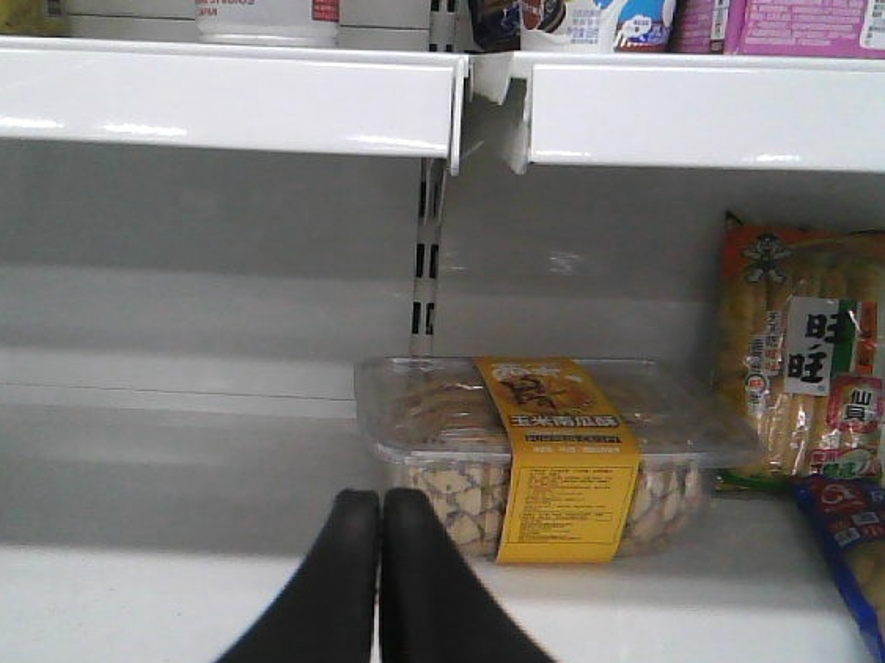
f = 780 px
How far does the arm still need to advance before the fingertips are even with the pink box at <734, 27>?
22.7 cm
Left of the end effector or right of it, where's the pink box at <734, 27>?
Right
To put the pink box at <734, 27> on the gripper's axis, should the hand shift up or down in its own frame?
Up
